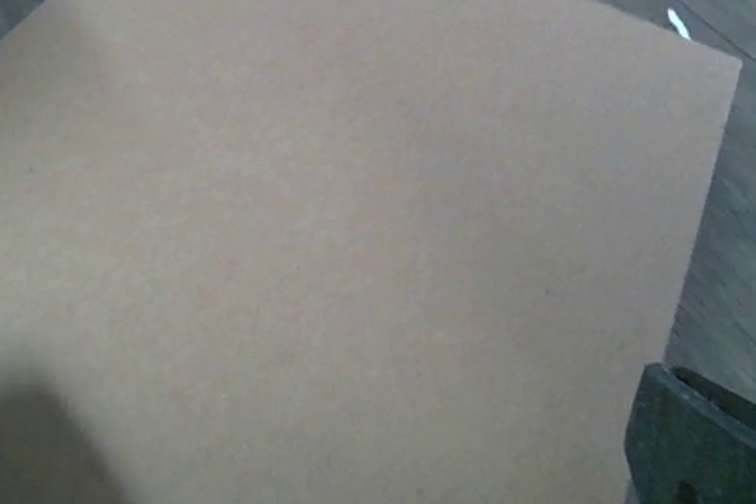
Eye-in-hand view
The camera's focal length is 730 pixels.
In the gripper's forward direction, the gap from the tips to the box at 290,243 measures 4.1 centimeters.
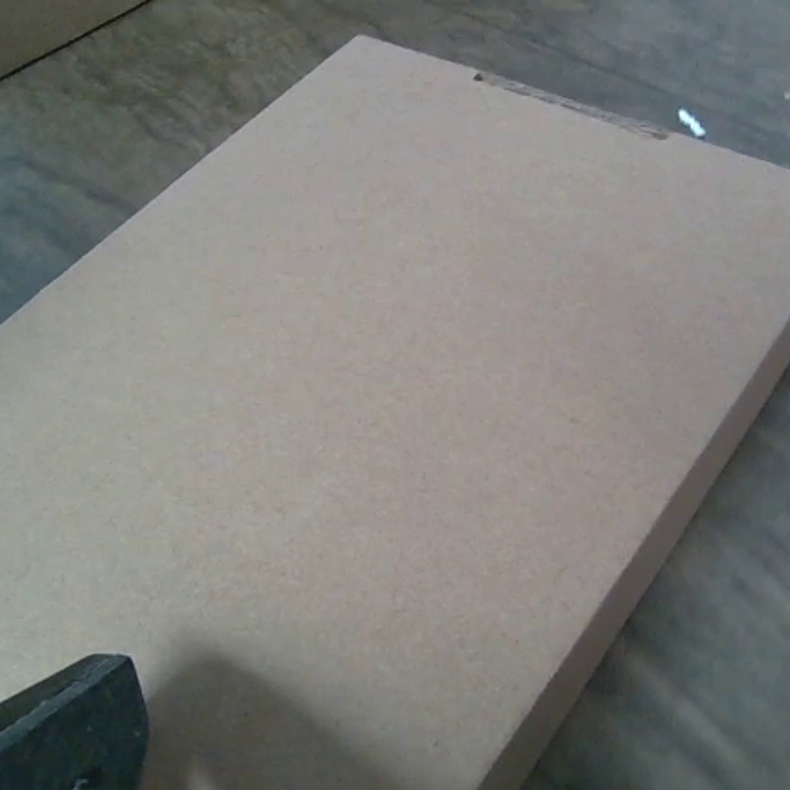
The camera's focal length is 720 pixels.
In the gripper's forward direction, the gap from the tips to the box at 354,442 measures 3.4 centimeters.
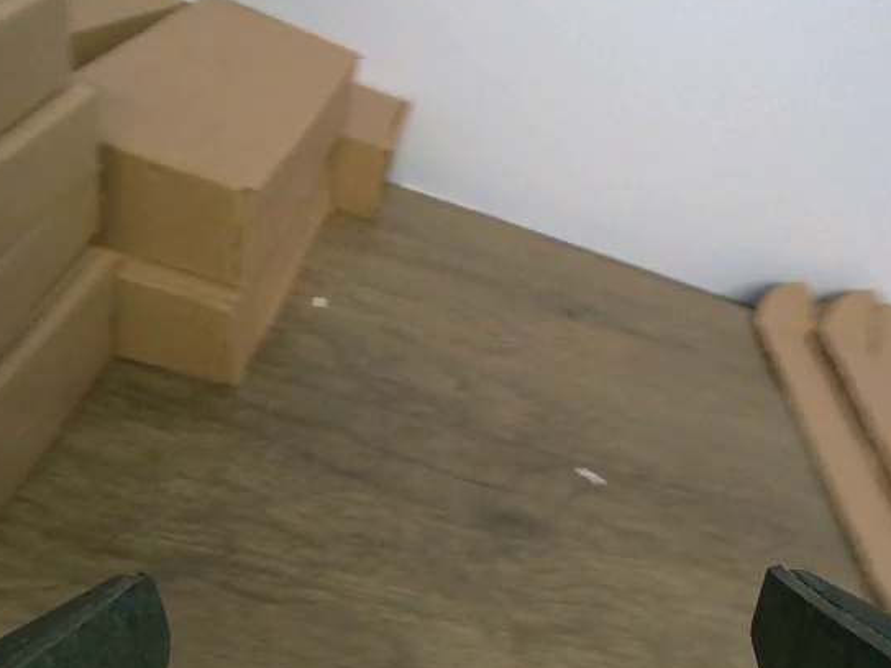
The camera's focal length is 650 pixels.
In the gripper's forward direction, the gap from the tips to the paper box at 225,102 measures 24.5 centimeters.
